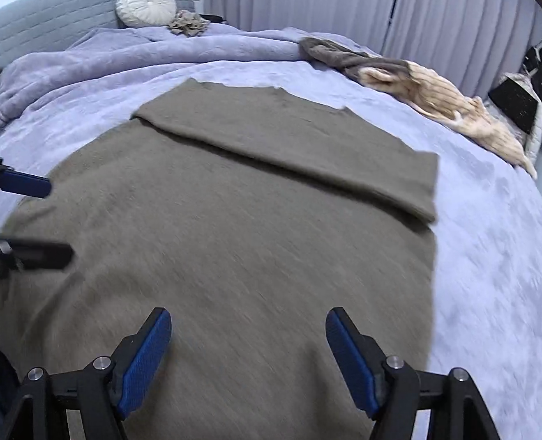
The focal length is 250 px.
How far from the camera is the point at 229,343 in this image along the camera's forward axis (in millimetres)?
130

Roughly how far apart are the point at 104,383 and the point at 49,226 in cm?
19.4

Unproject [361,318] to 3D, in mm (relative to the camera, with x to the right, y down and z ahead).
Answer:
(60, 63, 149)

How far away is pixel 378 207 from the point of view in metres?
0.23

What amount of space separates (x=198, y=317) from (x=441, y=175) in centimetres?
38.4

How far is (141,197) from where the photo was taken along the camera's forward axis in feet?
0.66

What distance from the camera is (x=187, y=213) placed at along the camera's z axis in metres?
0.19

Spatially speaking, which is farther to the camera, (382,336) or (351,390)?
(382,336)

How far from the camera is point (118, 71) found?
0.46m

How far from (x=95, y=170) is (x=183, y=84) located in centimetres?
25.3

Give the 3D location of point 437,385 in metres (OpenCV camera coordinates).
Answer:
(0.059, 0.053, 0.058)

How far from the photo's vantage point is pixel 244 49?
0.59m

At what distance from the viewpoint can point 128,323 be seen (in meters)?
0.13

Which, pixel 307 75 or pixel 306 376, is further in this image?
pixel 307 75

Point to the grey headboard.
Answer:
[48,15]

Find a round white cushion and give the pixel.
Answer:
[146, 4]

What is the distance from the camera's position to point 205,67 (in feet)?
1.71

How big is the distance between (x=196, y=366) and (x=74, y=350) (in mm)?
82

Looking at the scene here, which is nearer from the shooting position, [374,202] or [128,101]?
[374,202]
